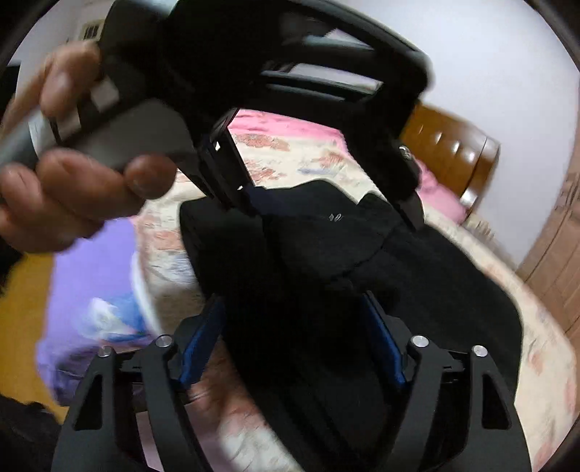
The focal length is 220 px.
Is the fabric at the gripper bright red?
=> No, the fabric at the gripper is black.
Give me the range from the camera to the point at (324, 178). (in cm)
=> 48.9 cm
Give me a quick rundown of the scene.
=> A black gripper is reaching down to a bunched piece of black fabric on a bed with a light patterned cover. A hand is visible at the left, with purple and yellow areas below it. The background is blurry, with a wooden headboard and pale walls.
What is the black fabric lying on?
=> a bed with a patterned cover
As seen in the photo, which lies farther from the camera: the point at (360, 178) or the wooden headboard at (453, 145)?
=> the wooden headboard at (453, 145)
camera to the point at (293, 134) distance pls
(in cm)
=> 100.6 cm
